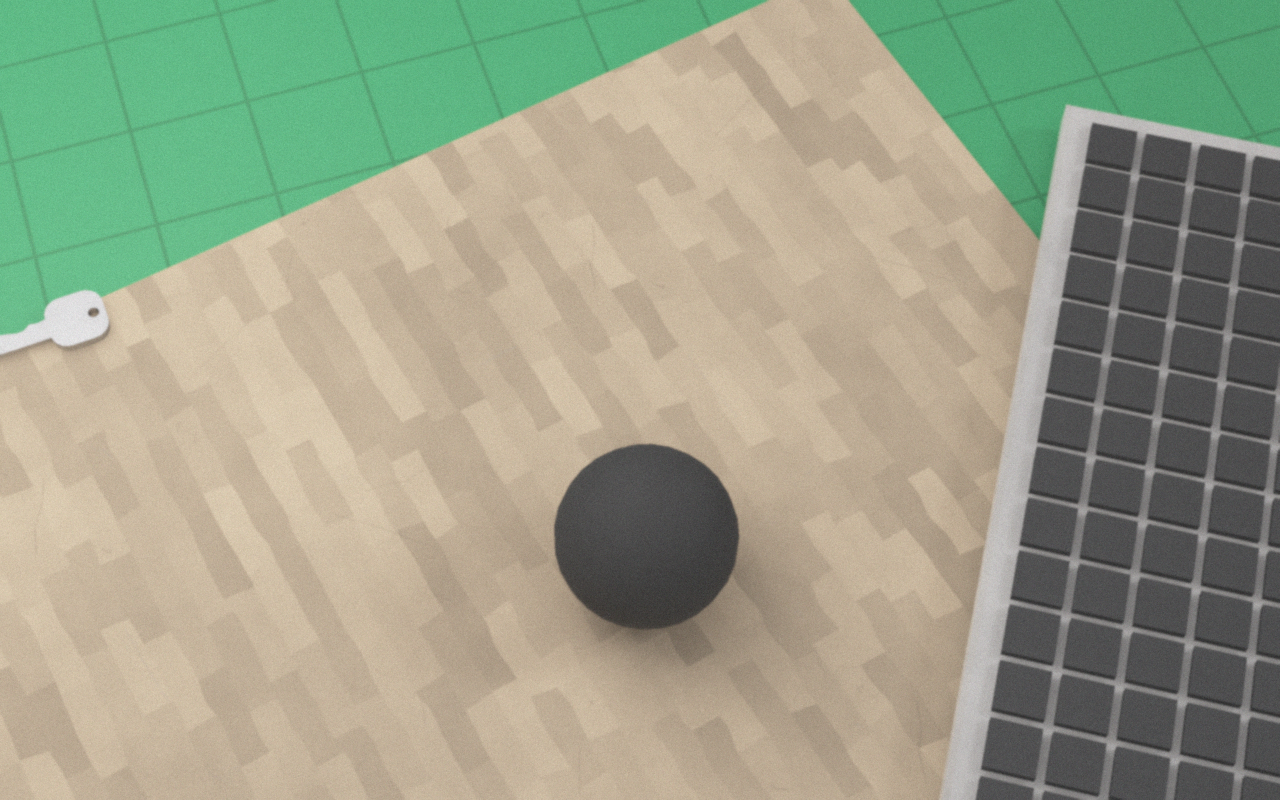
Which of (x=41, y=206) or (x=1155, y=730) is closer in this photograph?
(x=1155, y=730)

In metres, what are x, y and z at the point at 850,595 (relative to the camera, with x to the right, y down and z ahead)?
(0.067, 0.062, 0.688)

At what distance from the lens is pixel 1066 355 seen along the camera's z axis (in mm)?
713

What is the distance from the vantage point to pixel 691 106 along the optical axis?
782 millimetres

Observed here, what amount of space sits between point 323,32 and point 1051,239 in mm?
275

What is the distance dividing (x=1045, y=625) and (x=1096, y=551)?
3.1 centimetres

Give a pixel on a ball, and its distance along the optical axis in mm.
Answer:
(646, 536), 636 mm

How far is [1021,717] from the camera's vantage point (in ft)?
2.141

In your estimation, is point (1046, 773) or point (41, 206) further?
point (41, 206)

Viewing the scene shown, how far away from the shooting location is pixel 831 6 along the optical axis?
80.6 centimetres

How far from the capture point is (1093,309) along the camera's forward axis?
722 millimetres

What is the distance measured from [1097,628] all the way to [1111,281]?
0.128m

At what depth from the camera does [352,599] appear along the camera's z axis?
684 millimetres

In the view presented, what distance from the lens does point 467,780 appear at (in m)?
0.655

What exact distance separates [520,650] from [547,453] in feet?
0.230

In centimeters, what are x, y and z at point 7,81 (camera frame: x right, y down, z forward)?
(-22.8, -11.5, 78.4)

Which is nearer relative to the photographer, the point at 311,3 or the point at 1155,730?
the point at 1155,730

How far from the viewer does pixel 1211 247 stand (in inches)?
28.96
